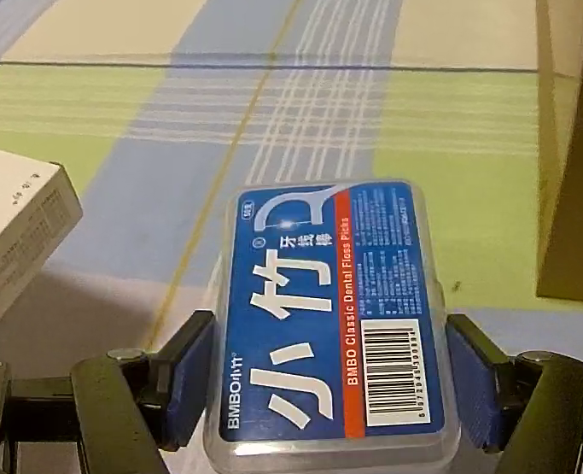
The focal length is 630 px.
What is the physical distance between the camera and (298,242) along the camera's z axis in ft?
0.492

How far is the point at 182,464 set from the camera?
8.38 inches

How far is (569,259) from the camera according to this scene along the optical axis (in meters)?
0.227

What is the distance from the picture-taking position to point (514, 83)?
0.348m

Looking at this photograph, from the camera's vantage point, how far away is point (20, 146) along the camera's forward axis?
36.4cm

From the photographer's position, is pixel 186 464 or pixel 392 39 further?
pixel 392 39

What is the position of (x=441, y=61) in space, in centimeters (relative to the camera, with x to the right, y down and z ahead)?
(9.0, -10.5, 36.9)

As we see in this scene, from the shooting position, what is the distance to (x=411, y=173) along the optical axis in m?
0.309

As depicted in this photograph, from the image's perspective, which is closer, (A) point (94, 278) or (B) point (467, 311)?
(B) point (467, 311)

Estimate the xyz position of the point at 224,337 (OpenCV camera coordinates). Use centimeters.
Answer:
(-1.4, 2.1, 13.4)

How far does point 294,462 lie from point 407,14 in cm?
36.2

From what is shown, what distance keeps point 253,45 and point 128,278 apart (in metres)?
0.195

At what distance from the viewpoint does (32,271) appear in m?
0.209

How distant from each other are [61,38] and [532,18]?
34.4 cm

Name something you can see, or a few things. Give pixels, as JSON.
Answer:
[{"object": "clear floss pick case", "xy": [331, 318]}]

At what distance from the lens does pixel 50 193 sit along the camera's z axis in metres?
0.210

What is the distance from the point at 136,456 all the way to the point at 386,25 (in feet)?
1.245

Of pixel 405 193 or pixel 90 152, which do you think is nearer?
pixel 405 193
